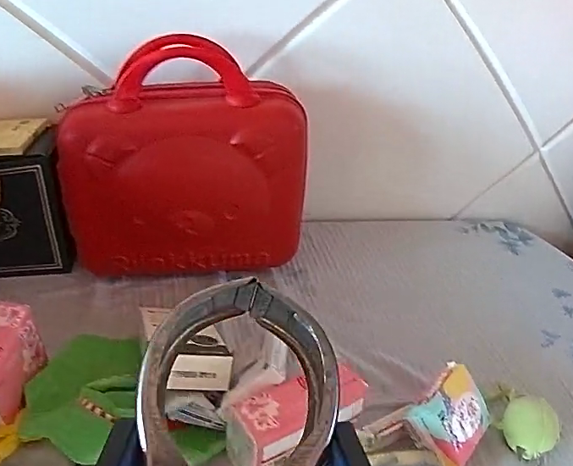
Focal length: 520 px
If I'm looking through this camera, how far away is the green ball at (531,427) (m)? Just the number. 0.468
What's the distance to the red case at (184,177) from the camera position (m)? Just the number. 0.575
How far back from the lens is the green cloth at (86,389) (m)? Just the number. 0.486
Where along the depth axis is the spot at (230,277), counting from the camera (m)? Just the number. 0.687
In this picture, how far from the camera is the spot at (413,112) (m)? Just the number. 0.766
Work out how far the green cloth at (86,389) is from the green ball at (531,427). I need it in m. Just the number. 0.464
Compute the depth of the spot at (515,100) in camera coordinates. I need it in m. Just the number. 0.779
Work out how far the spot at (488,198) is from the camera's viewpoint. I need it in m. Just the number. 0.881
